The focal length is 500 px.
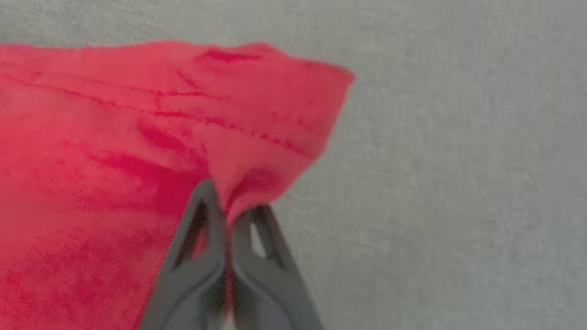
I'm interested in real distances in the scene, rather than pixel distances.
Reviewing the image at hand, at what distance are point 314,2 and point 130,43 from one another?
0.105 meters

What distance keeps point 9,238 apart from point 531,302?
265mm

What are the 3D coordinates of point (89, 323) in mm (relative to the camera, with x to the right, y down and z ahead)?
(-88, 68, 202)

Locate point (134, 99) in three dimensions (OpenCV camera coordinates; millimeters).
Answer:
(-71, -29, 212)

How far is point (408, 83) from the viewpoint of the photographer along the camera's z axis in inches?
11.16

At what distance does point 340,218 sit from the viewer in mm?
251

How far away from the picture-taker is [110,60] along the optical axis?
0.217m

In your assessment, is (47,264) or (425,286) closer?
(47,264)

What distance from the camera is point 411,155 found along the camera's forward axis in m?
0.273

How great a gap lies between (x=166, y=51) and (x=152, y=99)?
0.076ft

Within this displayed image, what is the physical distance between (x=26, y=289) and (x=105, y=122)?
0.079 m

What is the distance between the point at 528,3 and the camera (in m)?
0.332

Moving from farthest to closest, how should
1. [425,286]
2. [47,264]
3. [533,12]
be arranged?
1. [533,12]
2. [425,286]
3. [47,264]

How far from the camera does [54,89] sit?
21.2 cm

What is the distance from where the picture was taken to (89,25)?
23.1 cm

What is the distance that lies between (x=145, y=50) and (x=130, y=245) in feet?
0.289

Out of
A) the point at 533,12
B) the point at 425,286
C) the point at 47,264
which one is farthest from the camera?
the point at 533,12

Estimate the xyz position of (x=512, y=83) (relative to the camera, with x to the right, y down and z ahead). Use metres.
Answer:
(0.127, -0.048, 0.310)

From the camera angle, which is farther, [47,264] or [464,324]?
[464,324]

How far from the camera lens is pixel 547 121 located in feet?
1.024

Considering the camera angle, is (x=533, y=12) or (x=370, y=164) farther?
(x=533, y=12)

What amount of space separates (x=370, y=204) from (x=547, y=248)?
108 millimetres

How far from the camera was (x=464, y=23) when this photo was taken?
30.9cm
